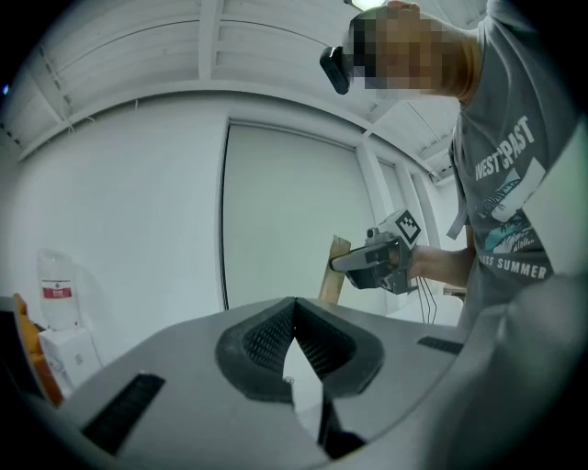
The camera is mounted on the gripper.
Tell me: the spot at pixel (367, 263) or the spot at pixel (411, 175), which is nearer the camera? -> spot at pixel (367, 263)
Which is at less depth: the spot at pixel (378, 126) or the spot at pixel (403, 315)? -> spot at pixel (403, 315)
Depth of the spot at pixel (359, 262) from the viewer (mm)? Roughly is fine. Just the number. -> 211
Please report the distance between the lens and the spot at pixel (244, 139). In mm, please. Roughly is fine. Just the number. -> 1078
